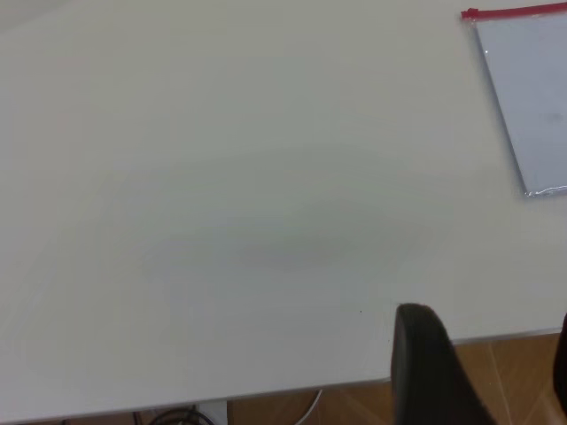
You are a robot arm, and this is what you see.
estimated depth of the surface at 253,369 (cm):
45.6
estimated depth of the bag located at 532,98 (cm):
55.4
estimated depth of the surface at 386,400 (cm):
126.6
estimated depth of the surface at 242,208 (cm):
52.1
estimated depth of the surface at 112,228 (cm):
51.7
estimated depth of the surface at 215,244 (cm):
50.5
